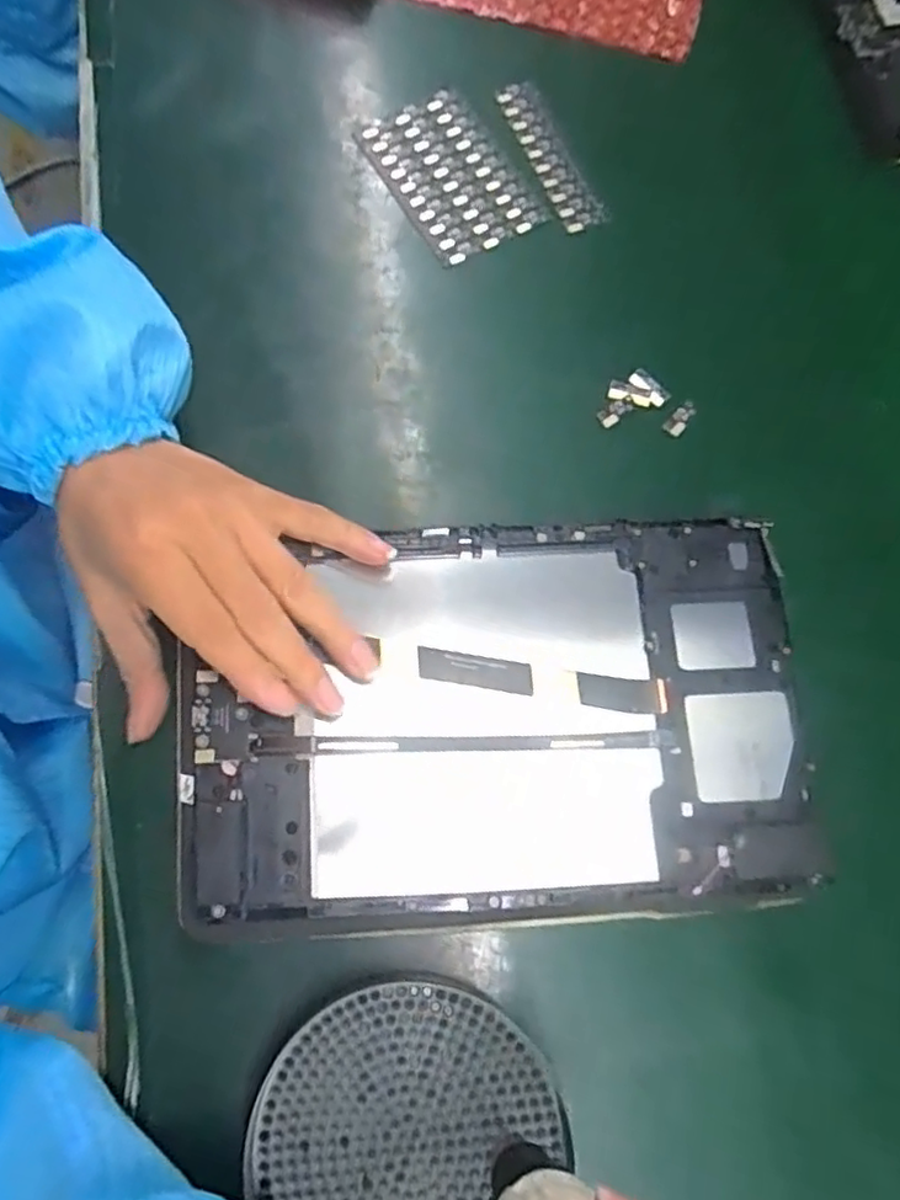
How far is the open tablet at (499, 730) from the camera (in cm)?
29.5
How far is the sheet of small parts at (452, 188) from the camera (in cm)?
39.8
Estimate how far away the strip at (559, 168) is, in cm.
40.1
